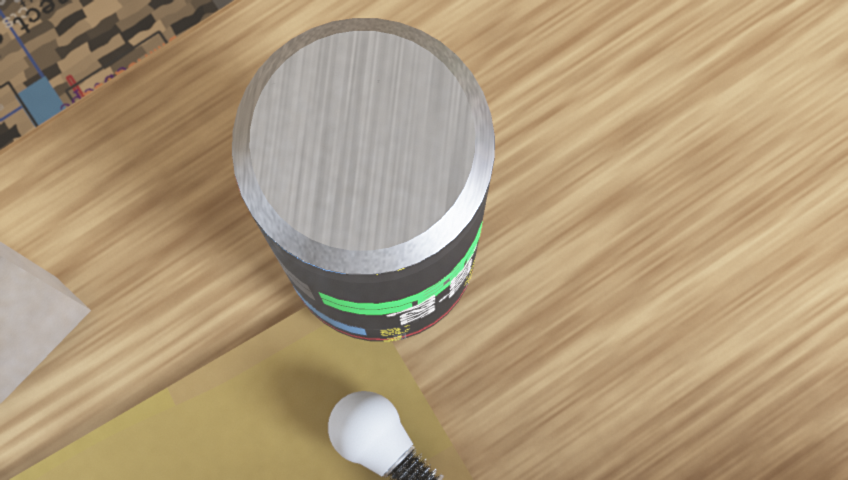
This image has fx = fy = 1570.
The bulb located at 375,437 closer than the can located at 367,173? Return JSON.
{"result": false}
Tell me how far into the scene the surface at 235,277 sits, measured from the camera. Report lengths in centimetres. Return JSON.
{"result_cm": 44.7}
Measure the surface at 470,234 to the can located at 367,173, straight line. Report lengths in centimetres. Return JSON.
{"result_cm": 3.4}
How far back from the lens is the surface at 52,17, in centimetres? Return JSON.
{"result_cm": 126.8}
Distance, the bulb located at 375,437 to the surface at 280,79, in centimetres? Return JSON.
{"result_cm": 13.4}
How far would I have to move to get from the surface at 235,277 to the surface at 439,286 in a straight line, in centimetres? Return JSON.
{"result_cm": 9.9}
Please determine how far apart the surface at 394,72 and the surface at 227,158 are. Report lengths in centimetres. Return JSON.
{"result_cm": 14.7}
